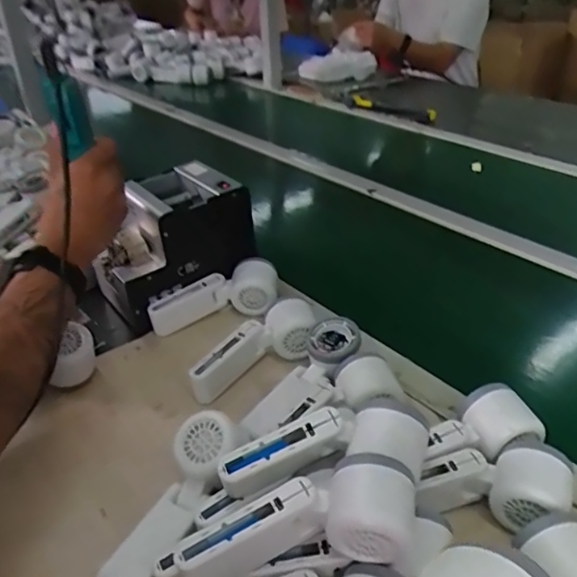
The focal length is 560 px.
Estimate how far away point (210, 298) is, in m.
0.672
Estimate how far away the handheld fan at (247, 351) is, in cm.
61.9
